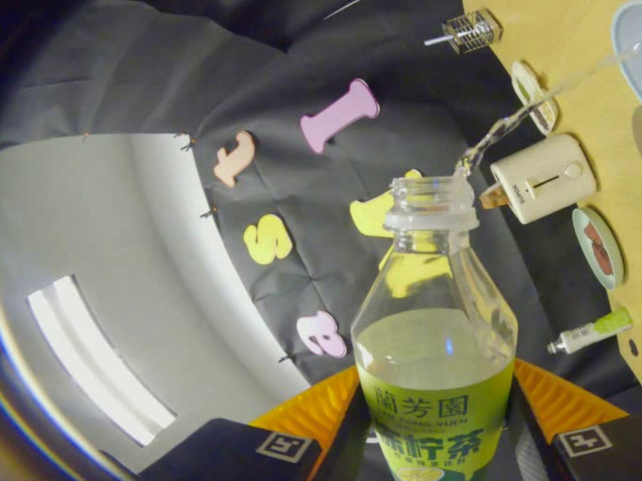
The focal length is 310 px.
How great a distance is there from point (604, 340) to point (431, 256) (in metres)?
0.945

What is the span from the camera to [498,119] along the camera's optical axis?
617mm

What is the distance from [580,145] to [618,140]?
0.148m

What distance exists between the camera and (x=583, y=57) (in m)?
0.212

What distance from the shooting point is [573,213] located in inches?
20.04

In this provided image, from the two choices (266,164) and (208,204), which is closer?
(266,164)

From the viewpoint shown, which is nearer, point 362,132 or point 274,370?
point 362,132

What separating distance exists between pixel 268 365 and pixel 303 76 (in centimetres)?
149.0

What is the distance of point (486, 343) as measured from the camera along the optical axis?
84mm

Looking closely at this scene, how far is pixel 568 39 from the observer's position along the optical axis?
0.711 feet

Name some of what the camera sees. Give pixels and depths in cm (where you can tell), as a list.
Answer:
- bottle [434,341]: 8.7 cm
- toaster [544,177]: 40.2 cm
- pale ceiling panel [100,361]

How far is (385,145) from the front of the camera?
0.827 meters

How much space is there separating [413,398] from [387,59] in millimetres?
959

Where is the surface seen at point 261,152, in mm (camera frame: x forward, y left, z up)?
(1131, 255, 375)

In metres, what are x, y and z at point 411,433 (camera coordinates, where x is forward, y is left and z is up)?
(0.092, -0.026, -0.086)

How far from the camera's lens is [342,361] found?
1.159 metres

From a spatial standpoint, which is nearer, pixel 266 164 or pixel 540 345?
pixel 540 345

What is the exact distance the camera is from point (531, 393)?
0.263 feet
